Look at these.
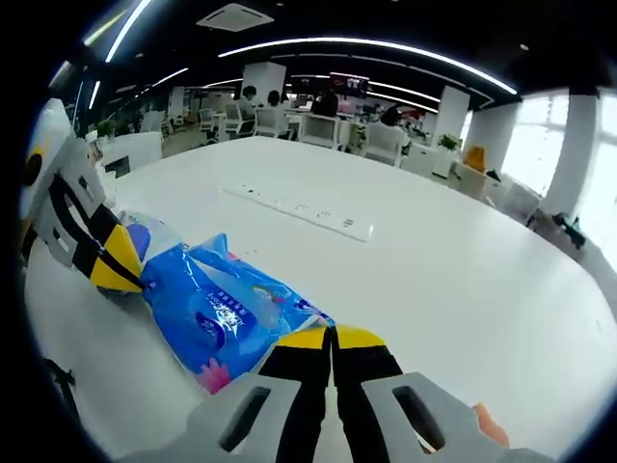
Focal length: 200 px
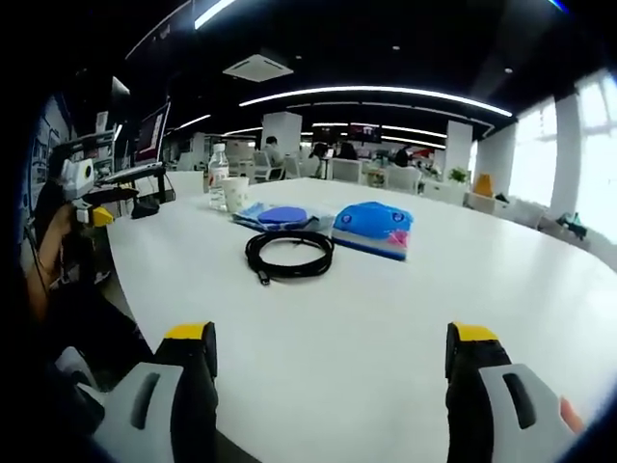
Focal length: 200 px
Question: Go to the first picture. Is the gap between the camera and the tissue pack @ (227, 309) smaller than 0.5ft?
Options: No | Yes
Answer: Yes

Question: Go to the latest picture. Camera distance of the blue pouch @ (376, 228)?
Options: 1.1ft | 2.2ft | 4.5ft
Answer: 1.1ft

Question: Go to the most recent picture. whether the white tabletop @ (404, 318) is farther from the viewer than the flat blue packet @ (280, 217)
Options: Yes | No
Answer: No

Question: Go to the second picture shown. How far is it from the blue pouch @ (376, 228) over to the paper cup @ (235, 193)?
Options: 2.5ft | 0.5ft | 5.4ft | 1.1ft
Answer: 1.1ft

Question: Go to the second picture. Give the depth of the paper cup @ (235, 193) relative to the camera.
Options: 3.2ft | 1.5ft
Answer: 1.5ft

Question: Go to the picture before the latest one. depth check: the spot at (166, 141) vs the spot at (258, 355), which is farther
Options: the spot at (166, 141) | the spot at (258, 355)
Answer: the spot at (166, 141)

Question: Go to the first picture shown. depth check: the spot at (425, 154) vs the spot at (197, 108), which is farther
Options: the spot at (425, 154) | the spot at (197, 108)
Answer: the spot at (197, 108)

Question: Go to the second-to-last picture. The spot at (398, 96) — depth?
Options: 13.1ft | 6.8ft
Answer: 13.1ft

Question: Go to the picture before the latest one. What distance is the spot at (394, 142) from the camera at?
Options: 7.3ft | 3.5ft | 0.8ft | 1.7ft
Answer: 7.3ft

